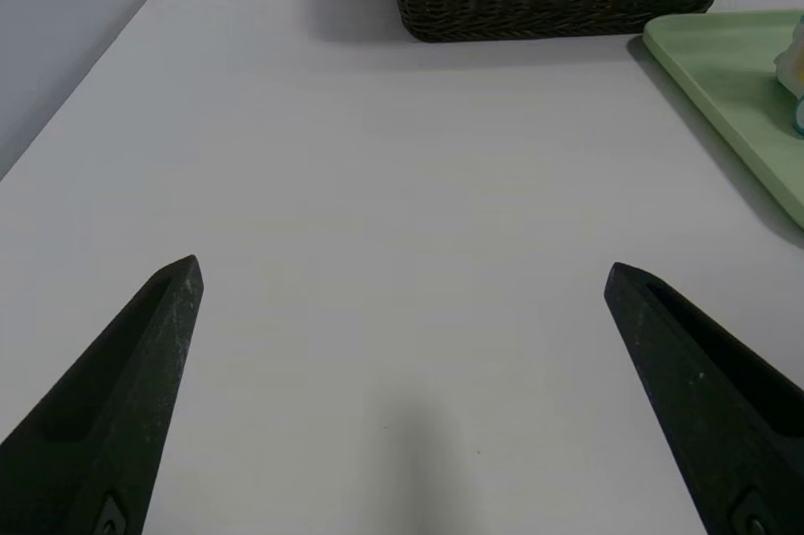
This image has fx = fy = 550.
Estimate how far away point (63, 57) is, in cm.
41.9
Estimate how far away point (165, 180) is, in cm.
31.9
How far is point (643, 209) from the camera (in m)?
0.278
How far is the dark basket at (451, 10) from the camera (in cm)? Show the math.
Real size ≈ 23.5 cm
Opposite edges: (400, 11), (702, 11)
Apparent size = 702 - 400 = 302 px
Depth = focal length × real size / apparent size = 550 × 23.5 / 302 = 42.8 cm
